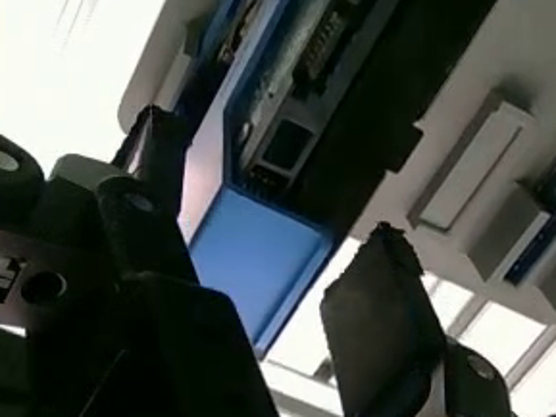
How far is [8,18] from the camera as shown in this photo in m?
0.266

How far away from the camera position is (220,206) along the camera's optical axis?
128 mm

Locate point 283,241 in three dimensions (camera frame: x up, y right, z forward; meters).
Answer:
(-0.006, 0.001, 0.131)

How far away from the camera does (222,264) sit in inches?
5.22

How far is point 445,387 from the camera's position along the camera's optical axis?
0.372 ft

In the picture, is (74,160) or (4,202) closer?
(4,202)

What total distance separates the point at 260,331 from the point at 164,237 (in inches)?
1.55

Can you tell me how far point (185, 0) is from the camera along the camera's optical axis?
26.6 cm

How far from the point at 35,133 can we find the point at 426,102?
0.646ft

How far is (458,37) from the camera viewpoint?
0.122 metres

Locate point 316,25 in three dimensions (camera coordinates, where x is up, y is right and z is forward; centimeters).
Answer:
(2.9, 0.6, 12.4)

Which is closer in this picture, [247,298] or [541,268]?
[247,298]

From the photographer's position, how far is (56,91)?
11.00 inches

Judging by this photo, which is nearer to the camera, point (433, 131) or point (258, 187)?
point (258, 187)

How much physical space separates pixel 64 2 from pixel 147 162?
15.6cm

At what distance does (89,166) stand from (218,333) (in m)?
0.047

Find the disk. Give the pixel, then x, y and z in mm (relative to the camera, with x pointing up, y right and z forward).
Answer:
(341,4), at (31, 10, 121)

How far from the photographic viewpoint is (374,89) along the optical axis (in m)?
0.125
